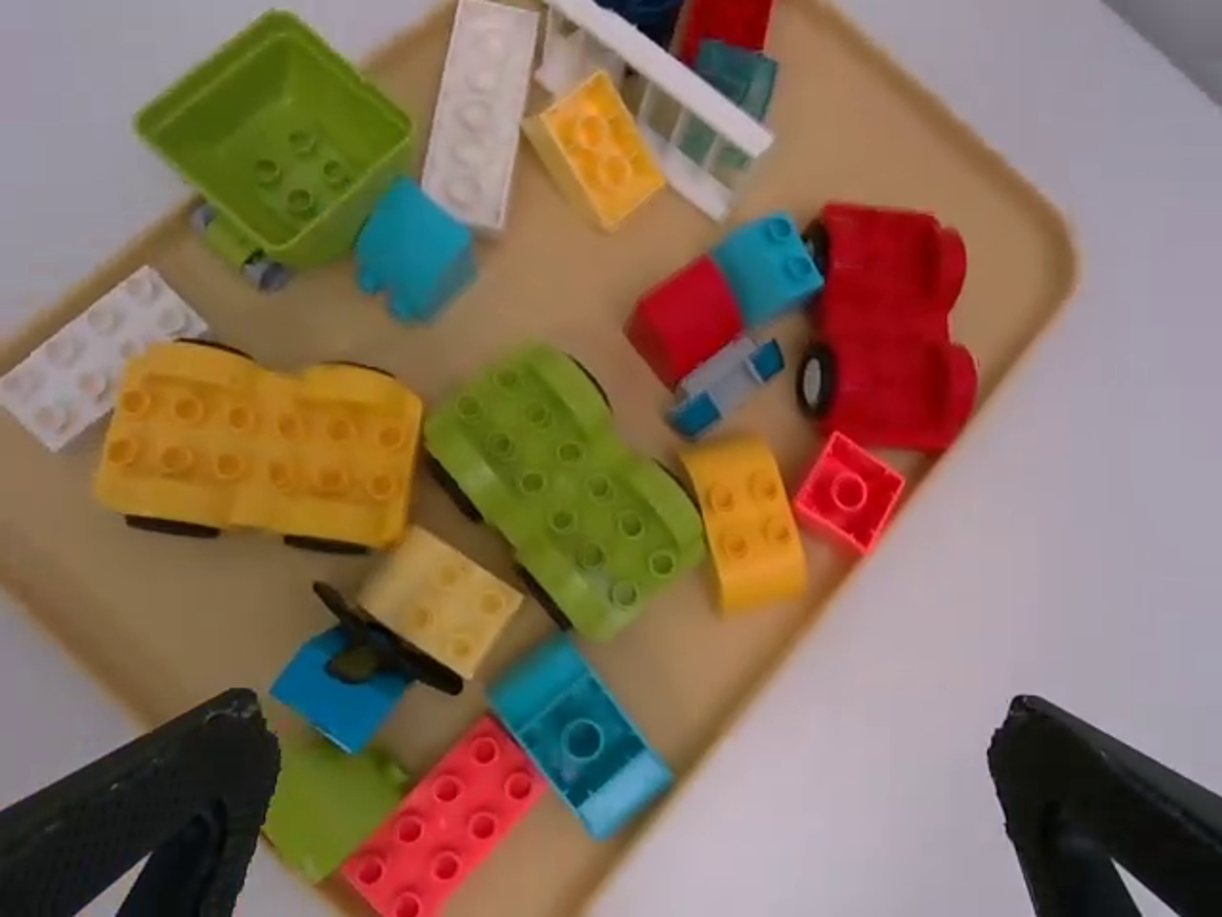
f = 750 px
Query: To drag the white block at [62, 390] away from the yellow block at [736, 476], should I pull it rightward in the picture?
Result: No
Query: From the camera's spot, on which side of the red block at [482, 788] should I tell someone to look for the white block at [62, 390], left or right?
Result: Left
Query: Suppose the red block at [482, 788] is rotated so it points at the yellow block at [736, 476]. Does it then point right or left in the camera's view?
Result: Right
